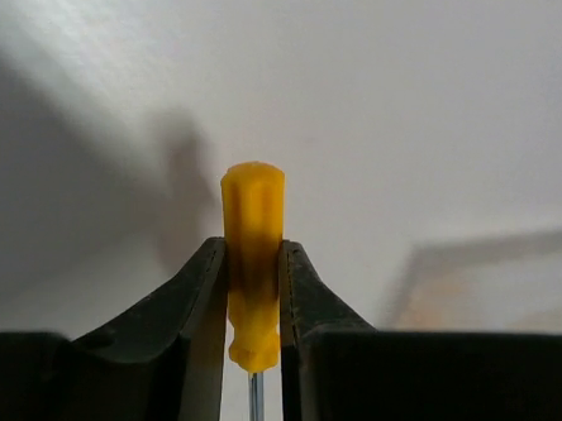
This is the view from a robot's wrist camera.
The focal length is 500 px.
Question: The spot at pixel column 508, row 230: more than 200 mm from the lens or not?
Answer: Yes.

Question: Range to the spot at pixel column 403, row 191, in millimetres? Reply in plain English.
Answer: The spot at pixel column 403, row 191 appears at a camera distance of 243 mm.

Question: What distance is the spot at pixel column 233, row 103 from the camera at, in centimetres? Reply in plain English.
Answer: In this image, the depth of the spot at pixel column 233, row 103 is roughly 16.1 cm.

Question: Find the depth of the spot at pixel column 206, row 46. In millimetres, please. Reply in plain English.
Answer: In camera coordinates, the spot at pixel column 206, row 46 has a depth of 147 mm.

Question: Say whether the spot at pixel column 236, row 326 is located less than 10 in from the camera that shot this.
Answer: Yes.

